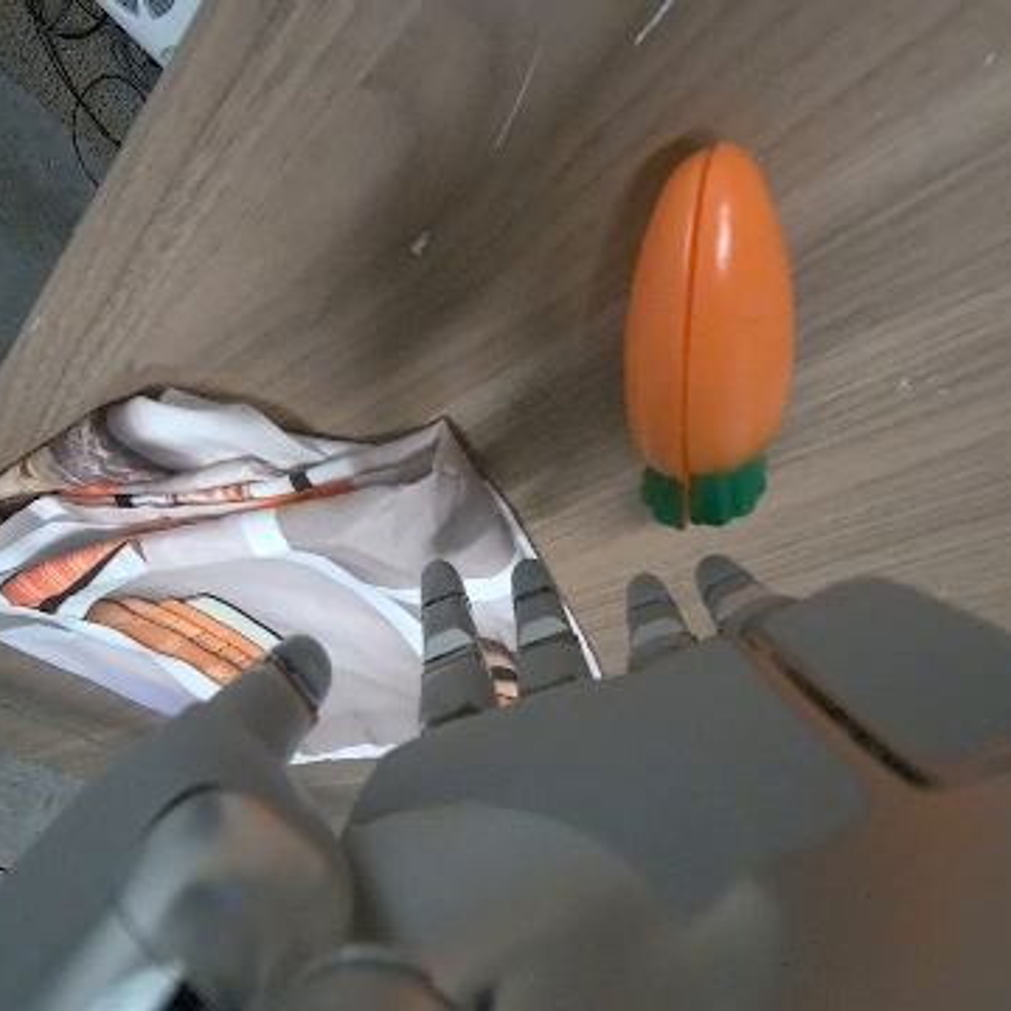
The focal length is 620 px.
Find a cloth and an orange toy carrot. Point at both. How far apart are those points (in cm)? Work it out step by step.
Cloth: pixel (206, 532), depth: about 25.1 cm
Orange toy carrot: pixel (711, 327), depth: about 13.3 cm
Difference across the image: about 15.9 cm
Depth difference = 25.1 - 13.3 = 11.8 cm
Total distance = sqrt(difference across the image^2 + depth difference^2) = sqrt(15.9^2 + 11.8^2) = 19.8 cm
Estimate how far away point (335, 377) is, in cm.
20.8
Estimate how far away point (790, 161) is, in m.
0.138
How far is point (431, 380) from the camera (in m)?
0.202
